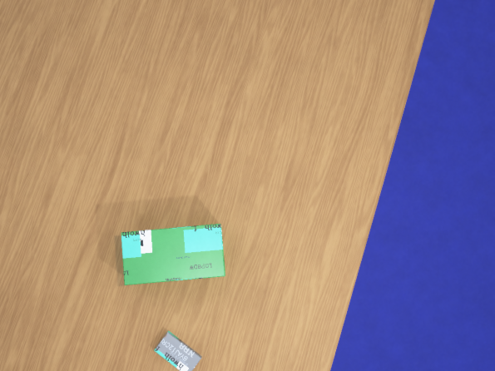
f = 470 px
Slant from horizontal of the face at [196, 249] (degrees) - 0 deg
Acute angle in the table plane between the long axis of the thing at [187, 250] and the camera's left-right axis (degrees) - 5 deg
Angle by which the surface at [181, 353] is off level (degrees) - 0 deg
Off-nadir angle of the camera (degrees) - 9 deg
